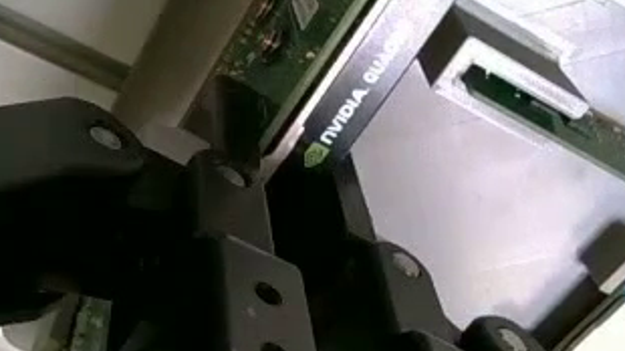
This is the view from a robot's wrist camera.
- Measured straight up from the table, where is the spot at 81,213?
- 10.6 cm
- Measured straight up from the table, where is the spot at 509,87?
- 2.3 cm
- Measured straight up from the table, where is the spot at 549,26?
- 0.0 cm
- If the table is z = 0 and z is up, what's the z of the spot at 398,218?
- 0.0 cm
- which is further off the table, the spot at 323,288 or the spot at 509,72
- The spot at 323,288
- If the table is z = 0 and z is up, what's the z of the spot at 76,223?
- 10.7 cm
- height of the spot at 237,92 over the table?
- 5.5 cm
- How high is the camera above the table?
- 19.7 cm
